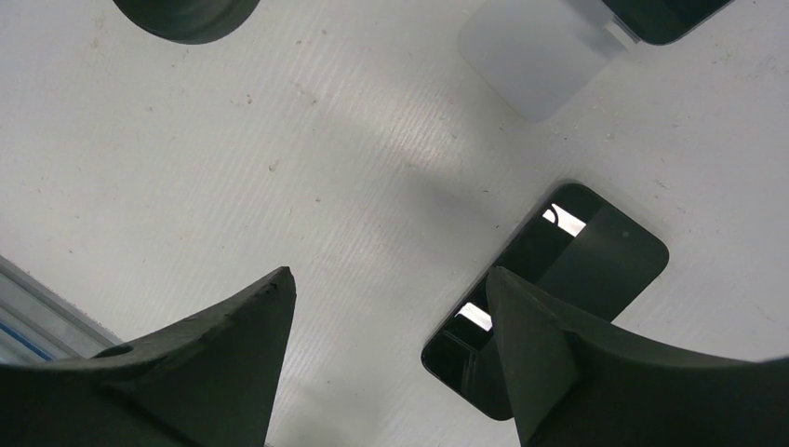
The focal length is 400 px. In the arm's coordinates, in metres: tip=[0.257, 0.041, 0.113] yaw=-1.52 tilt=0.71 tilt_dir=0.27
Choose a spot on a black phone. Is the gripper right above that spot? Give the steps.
Black phone: at (581, 251)
Going straight down, the gripper lands at: (424, 226)
Error right in the picture ≈ 0.090 m
Error up in the picture ≈ -0.011 m
Picture right, in the arm's axes = (cos(yaw), sin(yaw)) = (cos(-1.52), sin(-1.52)) = (0.051, -0.999)
Picture up, in the arm's axes = (-sin(yaw), cos(yaw)) = (0.999, 0.051)
Move = error right × picture right + error up × picture up = 0.090 × (0.051, -0.999) + (-0.011) × (0.999, 0.051) = (-0.006, -0.090) m
Target = tip + move = (0.257, 0.041) + (-0.006, -0.090) = (0.251, -0.049) m
Length of the move = √((-0.006)² + (-0.090)²) = 0.090 m
Lined up (within 0.02 m)? 0.090 ≥ 0.02, so no
